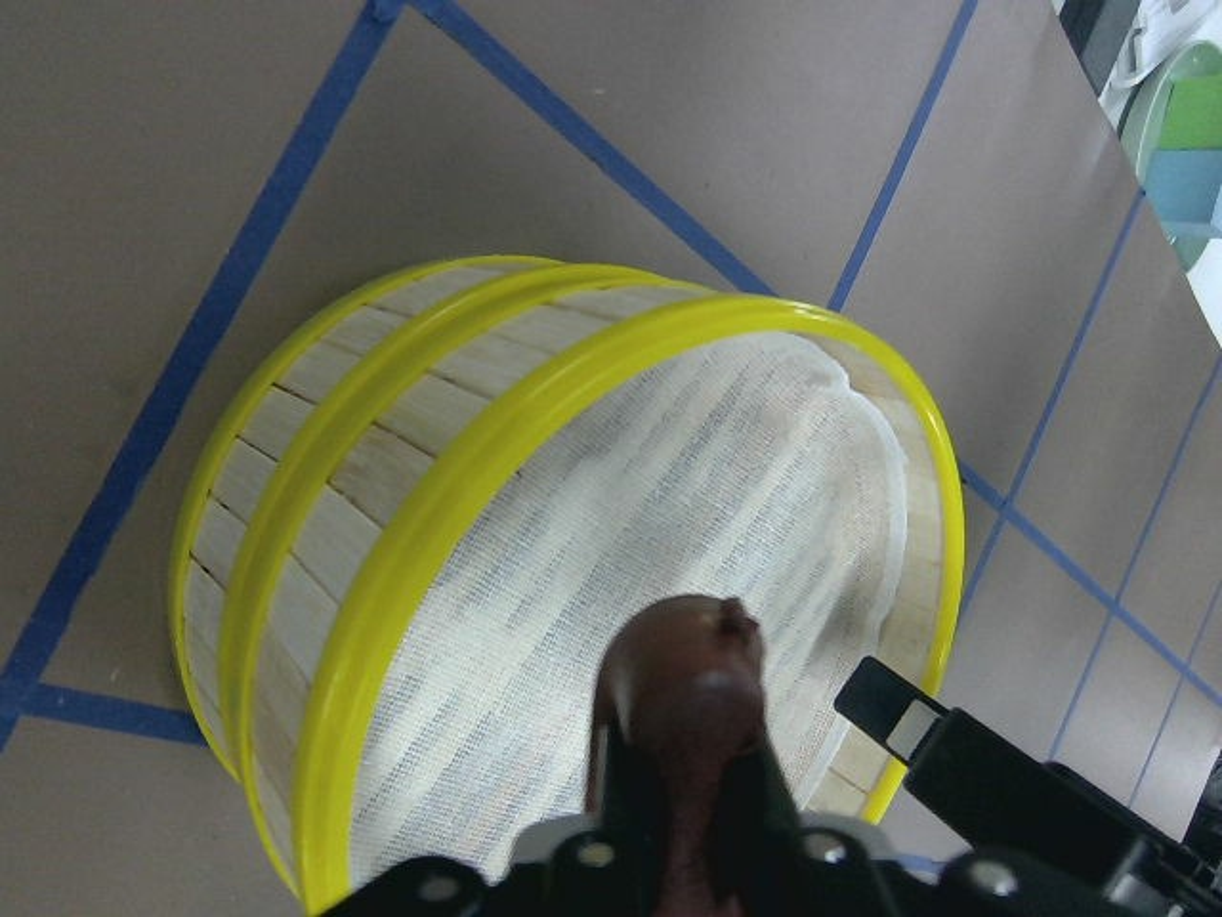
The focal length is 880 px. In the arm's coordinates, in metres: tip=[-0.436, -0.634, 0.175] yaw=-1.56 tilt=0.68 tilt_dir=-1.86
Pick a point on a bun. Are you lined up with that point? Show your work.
Bun: pixel (688, 692)
Going straight down, the gripper lands at: (463, 615)
Error right in the picture ~ -0.010 m (measured parallel to the ground, though from here the point appears right of the landing spot)
Error up in the picture ~ 0.027 m (measured parallel to the ground, though from here the point appears below the landing spot)
Picture right, in the arm's axes = (cos(yaw), sin(yaw)) = (cos(-1.56), sin(-1.56)) = (0.011, -1.000)
Picture up, in the arm's axes = (-sin(yaw), cos(yaw)) = (1.000, 0.011)
Move = error right * picture right + error up * picture up = -0.010 * (0.011, -1.000) + 0.027 * (1.000, 0.011) = (0.027, 0.010) m
Target = tip + move = (-0.436, -0.634) + (0.027, 0.010) = (-0.409, -0.624) m
Distance to move = sqrt(0.027**2 + 0.010**2) = 0.029 m
Lined up (within 0.02 m)? 0.029 >= 0.02, so no
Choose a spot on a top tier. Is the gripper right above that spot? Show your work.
Top tier: pixel (478, 438)
Going straight down, the gripper lands at: (463, 615)
Error right in the picture ~ -0.009 m
Error up in the picture ~ 0.055 m
Picture right, in the arm's axes = (cos(yaw), sin(yaw)) = (cos(-1.56), sin(-1.56)) = (0.011, -1.000)
Picture up, in the arm's axes = (-sin(yaw), cos(yaw)) = (1.000, 0.011)
Move = error right * picture right + error up * picture up = -0.009 * (0.011, -1.000) + 0.055 * (1.000, 0.011) = (0.055, 0.010) m
Target = tip + move = (-0.436, -0.634) + (0.055, 0.010) = (-0.381, -0.624) m
Distance to move = sqrt(0.055**2 + 0.010**2) = 0.056 m
Lined up (within 0.02 m)? 0.056 >= 0.02, so no
